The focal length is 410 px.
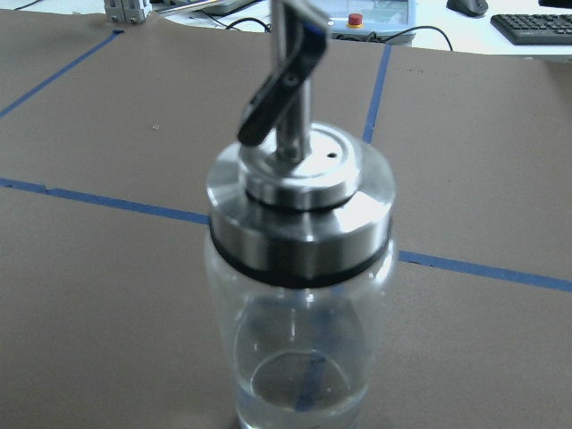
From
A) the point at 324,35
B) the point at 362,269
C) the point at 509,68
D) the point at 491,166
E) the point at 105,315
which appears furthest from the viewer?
the point at 509,68

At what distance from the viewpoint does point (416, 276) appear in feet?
0.965

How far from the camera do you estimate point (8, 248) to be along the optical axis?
12.27 inches

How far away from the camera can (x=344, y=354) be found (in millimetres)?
135

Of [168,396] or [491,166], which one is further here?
[491,166]

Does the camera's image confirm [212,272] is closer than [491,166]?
Yes

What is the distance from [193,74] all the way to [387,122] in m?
0.254

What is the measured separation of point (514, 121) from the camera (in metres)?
0.448

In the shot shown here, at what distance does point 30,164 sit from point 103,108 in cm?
10.9

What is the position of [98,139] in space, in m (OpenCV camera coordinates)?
(-0.191, -0.074, 0.419)

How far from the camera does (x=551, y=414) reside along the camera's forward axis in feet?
0.738

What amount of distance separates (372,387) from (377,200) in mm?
167

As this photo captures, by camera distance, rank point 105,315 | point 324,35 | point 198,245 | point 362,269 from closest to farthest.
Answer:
point 324,35 < point 362,269 < point 105,315 < point 198,245

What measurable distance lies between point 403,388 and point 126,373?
161mm

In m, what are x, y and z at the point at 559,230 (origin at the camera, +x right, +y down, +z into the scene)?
(0.217, 0.014, 0.328)

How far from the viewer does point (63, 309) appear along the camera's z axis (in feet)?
0.894

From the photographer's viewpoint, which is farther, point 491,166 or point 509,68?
point 509,68

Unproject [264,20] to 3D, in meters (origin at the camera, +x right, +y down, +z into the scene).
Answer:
(-0.050, -0.438, 0.936)

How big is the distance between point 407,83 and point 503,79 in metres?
0.123

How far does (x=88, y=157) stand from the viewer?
0.396m

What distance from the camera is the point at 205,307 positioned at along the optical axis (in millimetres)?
275

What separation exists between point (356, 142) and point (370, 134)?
1.082 ft

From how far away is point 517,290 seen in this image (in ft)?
0.939
